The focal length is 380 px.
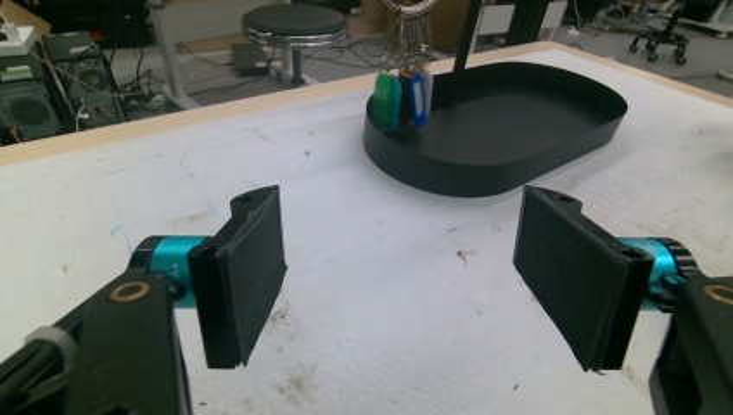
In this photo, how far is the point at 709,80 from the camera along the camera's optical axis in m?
2.485

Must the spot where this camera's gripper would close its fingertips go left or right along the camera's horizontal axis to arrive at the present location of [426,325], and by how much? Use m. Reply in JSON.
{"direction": "right", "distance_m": 0.022}

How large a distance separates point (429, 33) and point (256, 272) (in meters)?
0.287

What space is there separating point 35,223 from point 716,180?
532 mm

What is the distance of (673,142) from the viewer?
38.4 centimetres

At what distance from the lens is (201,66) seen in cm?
205.2

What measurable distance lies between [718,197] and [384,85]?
0.295 meters

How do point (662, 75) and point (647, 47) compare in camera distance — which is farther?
point (647, 47)

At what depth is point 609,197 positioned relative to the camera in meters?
0.301

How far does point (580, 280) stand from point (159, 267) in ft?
0.292

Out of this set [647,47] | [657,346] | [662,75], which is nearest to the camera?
[657,346]

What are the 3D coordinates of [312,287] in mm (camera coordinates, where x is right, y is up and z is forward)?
(-31, -45, 212)

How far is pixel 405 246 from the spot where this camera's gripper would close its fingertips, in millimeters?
131

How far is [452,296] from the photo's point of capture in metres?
0.214

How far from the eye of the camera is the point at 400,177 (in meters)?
0.293

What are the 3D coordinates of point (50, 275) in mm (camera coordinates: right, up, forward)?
(-174, -38, 205)

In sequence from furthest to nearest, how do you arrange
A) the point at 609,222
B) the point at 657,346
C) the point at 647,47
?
the point at 647,47
the point at 609,222
the point at 657,346

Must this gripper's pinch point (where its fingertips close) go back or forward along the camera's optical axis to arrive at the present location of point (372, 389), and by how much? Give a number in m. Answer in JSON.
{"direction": "forward", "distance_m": 0.057}

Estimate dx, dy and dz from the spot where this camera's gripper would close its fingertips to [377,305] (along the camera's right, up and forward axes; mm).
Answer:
(-4, -46, 92)

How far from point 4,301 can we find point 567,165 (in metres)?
0.402

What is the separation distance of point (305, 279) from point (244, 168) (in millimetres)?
124

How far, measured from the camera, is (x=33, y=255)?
21.6 cm

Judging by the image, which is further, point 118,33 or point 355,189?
point 118,33

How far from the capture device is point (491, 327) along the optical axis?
200 millimetres

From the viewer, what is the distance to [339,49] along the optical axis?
2.431 metres

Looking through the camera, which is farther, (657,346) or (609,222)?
(609,222)

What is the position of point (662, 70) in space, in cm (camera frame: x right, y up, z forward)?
(206.5, 95.9, 259.4)
